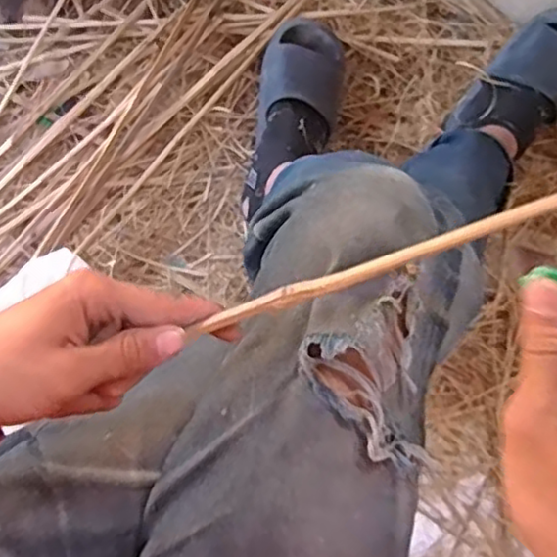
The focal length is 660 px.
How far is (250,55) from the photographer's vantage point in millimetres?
975

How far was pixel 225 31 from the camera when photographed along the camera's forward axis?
1.000 metres

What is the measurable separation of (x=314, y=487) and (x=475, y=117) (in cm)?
69.5

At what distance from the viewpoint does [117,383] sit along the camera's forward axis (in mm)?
351

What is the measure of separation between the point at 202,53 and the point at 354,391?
73.1 centimetres

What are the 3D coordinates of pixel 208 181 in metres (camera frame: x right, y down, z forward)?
(-0.104, -0.145, 0.963)

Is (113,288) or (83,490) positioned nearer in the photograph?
(113,288)

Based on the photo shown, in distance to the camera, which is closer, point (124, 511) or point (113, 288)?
point (113, 288)

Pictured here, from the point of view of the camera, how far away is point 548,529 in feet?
0.997

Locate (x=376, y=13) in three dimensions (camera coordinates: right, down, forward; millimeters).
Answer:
(155, -421, 1024)

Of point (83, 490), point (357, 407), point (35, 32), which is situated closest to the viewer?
point (357, 407)

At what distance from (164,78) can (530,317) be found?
0.745 m

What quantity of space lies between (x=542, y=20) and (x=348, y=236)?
73.0cm

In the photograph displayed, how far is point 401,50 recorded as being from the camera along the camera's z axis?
3.336 feet

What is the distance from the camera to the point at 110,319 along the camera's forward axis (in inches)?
13.61

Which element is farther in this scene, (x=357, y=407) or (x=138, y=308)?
(x=357, y=407)

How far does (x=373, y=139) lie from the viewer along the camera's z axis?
38.82 inches

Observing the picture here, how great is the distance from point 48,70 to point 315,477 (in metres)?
0.778

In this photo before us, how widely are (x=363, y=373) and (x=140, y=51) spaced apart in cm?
74.5

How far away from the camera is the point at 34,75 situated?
930 millimetres

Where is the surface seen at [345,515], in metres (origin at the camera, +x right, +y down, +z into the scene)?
(0.035, 0.131, 0.405)

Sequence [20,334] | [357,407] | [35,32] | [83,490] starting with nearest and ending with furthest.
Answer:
[20,334], [357,407], [83,490], [35,32]

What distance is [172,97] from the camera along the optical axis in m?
0.956
